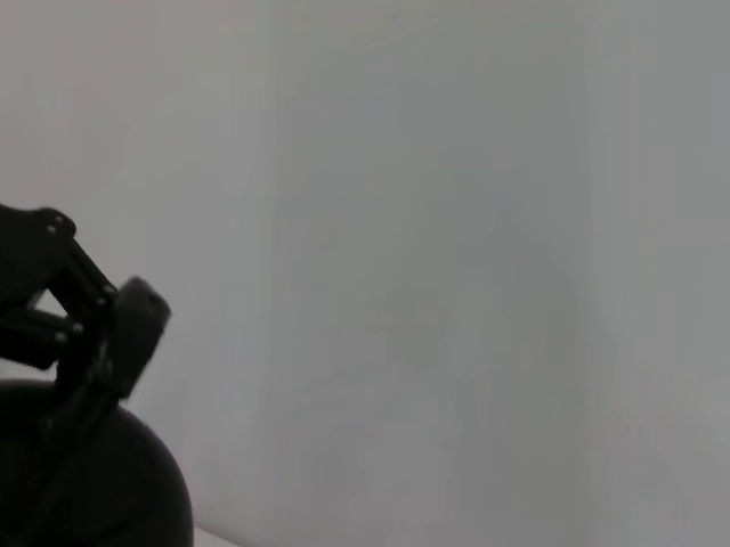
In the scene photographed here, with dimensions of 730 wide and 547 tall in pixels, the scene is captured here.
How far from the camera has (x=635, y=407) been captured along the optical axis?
381mm

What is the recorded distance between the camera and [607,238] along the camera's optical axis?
38.3 centimetres

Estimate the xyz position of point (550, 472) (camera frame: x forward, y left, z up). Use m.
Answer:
(0.412, -0.105, -0.117)

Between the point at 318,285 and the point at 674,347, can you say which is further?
the point at 318,285

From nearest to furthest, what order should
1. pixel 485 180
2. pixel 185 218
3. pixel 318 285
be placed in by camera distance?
1. pixel 485 180
2. pixel 318 285
3. pixel 185 218

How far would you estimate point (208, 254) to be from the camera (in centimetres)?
58.1

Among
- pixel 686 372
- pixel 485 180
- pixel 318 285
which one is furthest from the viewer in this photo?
pixel 318 285

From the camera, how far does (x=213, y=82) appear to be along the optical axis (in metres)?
0.559

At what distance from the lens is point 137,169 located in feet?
2.061

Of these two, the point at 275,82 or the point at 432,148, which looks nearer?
the point at 432,148

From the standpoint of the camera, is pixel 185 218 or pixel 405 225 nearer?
pixel 405 225

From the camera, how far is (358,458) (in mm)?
501

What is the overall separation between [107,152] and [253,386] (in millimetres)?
272

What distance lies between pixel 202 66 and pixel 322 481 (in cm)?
34.4

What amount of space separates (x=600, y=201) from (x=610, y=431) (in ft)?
0.423

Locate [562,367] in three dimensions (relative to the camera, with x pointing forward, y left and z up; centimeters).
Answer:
(40.3, -11.1, -5.4)

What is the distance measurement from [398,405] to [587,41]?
25.7cm

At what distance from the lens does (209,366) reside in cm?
59.3

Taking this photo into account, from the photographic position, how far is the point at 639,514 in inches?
15.10

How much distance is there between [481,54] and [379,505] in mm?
312

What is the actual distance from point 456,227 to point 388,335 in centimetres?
9.2

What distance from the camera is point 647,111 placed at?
367mm

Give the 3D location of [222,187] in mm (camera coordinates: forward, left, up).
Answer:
(563, 122, 72)
